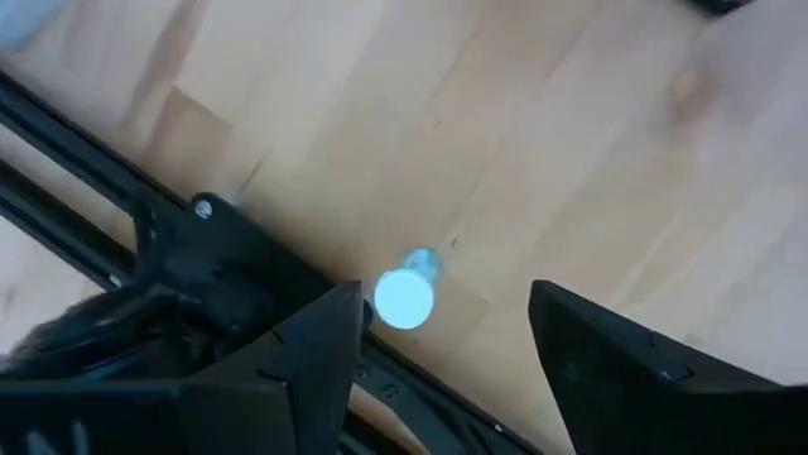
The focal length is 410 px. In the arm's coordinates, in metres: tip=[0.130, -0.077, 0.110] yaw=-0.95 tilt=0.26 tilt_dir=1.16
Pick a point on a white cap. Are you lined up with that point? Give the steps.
White cap: pixel (405, 292)
Where the gripper would land: (456, 235)
Gap right in the image ≈ -0.021 m
Gap up in the image ≈ -0.018 m
Image right, in the arm's axes = (cos(yaw), sin(yaw)) = (cos(-0.95), sin(-0.95)) = (0.582, -0.813)
Image up, in the arm's axes = (-sin(yaw), cos(yaw)) = (0.813, 0.582)
Move = gap right × image right + gap up × image up = -0.021 × (0.582, -0.813) + (-0.018) × (0.813, 0.582) = (-0.027, 0.007) m
Target = tip + move = (0.130, -0.077) + (-0.027, 0.007) = (0.103, -0.070) m
Distance to move = √((-0.027)² + 0.007²) = 0.028 m
Lined up (within 0.02 m)? 0.028 ≥ 0.02, so no
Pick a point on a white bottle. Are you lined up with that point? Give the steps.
White bottle: pixel (23, 25)
Where the gripper would land: (456, 235)
Gap right in the image ≈ -0.272 m
Gap up in the image ≈ 0.130 m
Image right, in the arm's axes = (cos(yaw), sin(yaw)) = (cos(-0.95), sin(-0.95)) = (0.582, -0.813)
Image up, in the arm's axes = (-sin(yaw), cos(yaw)) = (0.813, 0.582)
Move = gap right × image right + gap up × image up = -0.272 × (0.582, -0.813) + 0.130 × (0.813, 0.582) = (-0.053, 0.297) m
Target = tip + move = (0.130, -0.077) + (-0.053, 0.297) = (0.077, 0.220) m
Distance to move = √((-0.053)² + 0.297²) = 0.302 m
Lined up (within 0.02 m)? 0.302 ≥ 0.02, so no
